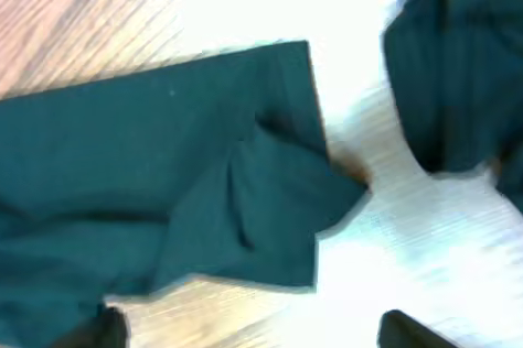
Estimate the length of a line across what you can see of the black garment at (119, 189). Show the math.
Actual size ≈ 18.3 cm
Opposite edges: (98, 81), (141, 294)
Apparent size = √((141 − 98)² + (294 − 81)²) = 217 px
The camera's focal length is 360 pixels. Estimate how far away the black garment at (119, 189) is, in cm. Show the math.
Depth = focal length × actual size / apparent size = 360 × 18.3 / 217 = 30.4 cm
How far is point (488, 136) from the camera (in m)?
0.198
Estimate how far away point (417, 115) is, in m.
0.213
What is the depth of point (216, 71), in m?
0.241
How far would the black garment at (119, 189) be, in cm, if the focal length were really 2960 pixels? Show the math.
Depth = focal length × actual size / apparent size = 2960 × 18.3 / 217 = 249.6 cm
